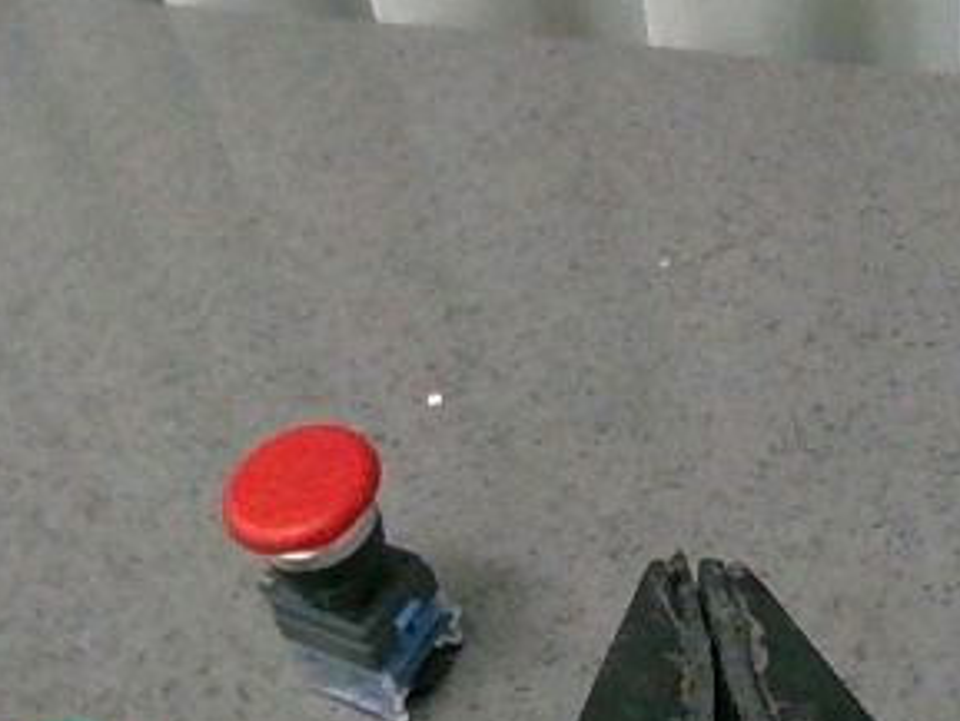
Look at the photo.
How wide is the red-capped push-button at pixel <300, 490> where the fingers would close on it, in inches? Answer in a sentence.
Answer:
To fit around the red-capped push-button at pixel <300, 490>, the fingers should spread 1.5 in.
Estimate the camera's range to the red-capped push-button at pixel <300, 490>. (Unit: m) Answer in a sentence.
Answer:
In camera coordinates, the red-capped push-button at pixel <300, 490> has a depth of 0.304 m.
